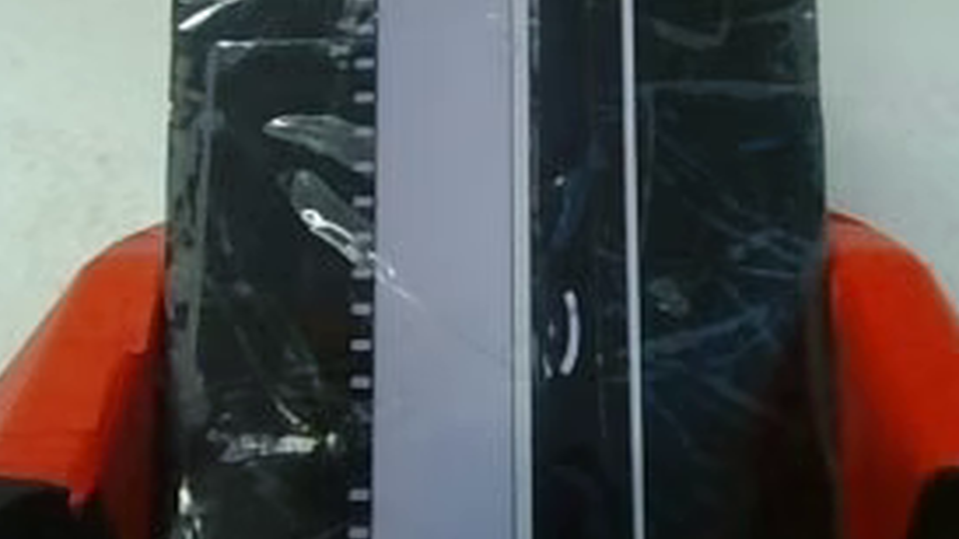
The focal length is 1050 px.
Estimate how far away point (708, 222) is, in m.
0.103
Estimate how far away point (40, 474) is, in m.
0.080
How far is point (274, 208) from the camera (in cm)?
10.1
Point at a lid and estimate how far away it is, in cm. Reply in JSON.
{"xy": [491, 89], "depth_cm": 10.3}
